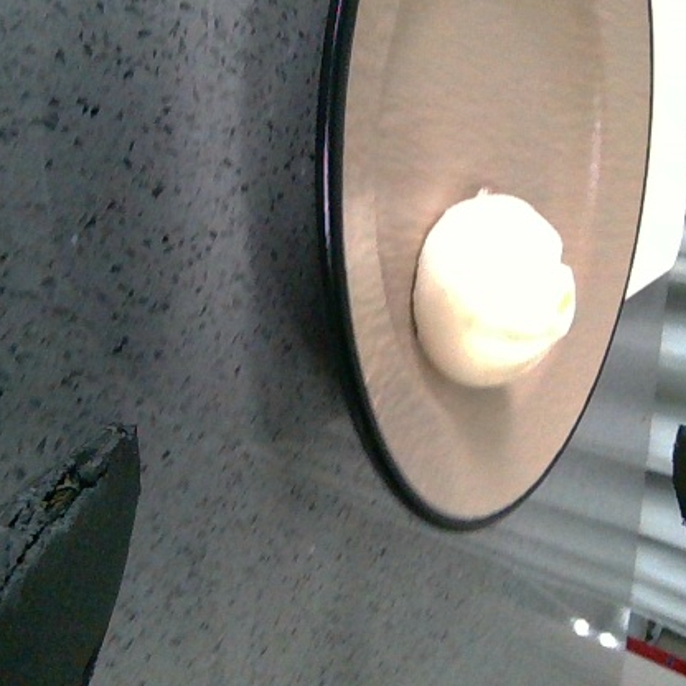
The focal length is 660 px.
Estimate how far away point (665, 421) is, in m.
0.652
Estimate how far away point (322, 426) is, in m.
0.208
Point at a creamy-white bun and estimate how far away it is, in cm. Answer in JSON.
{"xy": [495, 282], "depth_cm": 17.9}
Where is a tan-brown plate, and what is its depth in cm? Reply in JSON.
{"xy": [488, 63], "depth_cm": 21.4}
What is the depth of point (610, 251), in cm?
28.4
